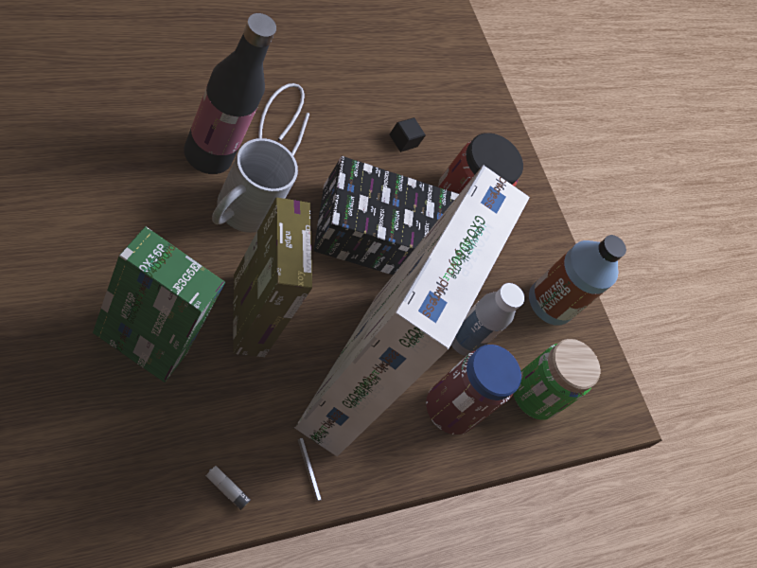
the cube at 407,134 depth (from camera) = 131 centimetres.
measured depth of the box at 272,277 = 99 centimetres.
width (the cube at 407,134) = 4 centimetres.
